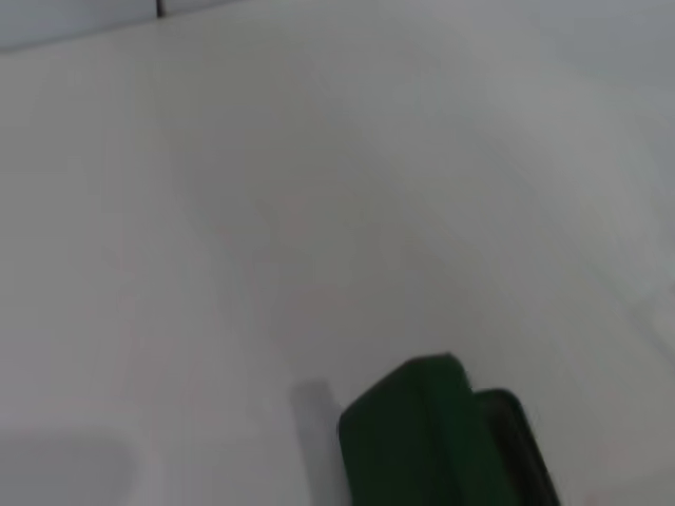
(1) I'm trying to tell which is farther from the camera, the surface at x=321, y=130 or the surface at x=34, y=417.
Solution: surface at x=321, y=130
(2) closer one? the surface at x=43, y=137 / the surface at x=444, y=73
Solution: surface at x=43, y=137
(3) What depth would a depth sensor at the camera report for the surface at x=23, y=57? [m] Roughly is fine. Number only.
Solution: 0.40
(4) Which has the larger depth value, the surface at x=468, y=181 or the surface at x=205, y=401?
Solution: surface at x=468, y=181
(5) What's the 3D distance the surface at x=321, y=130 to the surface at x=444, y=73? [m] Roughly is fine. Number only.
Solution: 0.10
